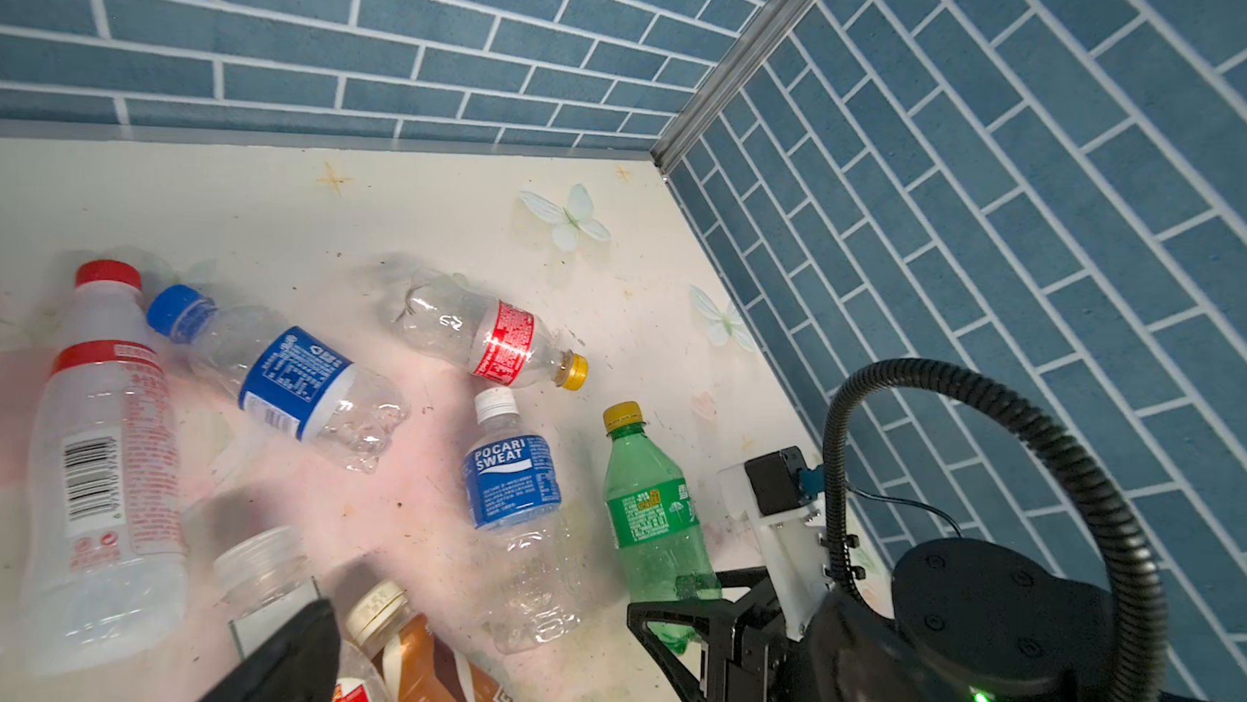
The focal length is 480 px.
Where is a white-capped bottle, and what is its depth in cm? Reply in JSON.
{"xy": [104, 589], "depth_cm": 20.9}
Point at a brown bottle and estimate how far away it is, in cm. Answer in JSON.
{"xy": [445, 694], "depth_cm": 26.4}
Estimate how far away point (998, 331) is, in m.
0.511
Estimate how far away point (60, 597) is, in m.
0.202
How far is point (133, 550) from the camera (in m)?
0.220
